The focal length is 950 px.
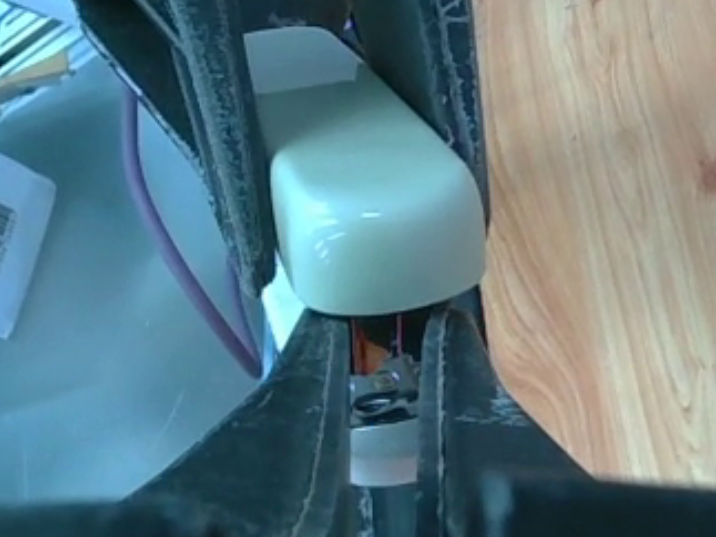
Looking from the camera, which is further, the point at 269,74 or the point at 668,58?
the point at 668,58

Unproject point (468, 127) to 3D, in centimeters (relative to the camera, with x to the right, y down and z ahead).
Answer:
(1.7, -2.2, 14.8)

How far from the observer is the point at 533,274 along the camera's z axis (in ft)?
1.410

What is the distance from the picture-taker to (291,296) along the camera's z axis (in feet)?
0.477

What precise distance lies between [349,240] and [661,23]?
0.365 meters

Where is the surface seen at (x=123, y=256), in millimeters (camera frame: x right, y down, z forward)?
(-158, -9, 646)

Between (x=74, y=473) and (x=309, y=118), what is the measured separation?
477 mm

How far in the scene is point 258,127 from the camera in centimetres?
14.2

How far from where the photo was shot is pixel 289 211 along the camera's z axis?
134mm

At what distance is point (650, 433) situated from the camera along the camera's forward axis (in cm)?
36.3

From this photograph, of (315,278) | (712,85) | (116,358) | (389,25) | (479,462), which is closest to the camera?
(479,462)

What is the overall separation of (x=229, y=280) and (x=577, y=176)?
21.9 cm

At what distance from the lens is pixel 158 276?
23.97 inches

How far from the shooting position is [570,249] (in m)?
0.422

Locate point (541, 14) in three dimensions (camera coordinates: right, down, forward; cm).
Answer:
(9.8, -13.5, 49.6)

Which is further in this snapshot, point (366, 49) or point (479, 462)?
point (366, 49)

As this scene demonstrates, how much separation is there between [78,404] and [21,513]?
59.6 cm

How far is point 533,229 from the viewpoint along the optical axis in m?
0.440

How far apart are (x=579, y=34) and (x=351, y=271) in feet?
1.252

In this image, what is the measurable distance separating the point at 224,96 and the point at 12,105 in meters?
0.779

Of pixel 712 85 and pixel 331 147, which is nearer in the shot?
pixel 331 147

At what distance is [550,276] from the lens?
1.385 ft

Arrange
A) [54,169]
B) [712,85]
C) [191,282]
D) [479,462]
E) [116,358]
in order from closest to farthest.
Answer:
[479,462] < [712,85] < [191,282] < [116,358] < [54,169]
